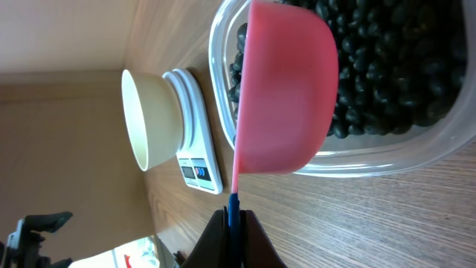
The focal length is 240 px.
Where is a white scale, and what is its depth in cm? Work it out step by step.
Pixel: (195, 153)
Edges: (177, 69), (204, 191)
Span in the image = sqrt((204 - 177)^2 + (191 - 69)^2) = 125 px
True span ≈ 21.2 cm
Depth = focal length * true span / span in the image = 240 * 21.2 / 125 = 40.7 cm
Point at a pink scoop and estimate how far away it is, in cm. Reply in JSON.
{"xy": [290, 78], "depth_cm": 8.5}
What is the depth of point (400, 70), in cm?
10.1
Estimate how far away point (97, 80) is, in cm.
105.0
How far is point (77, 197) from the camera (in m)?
0.964
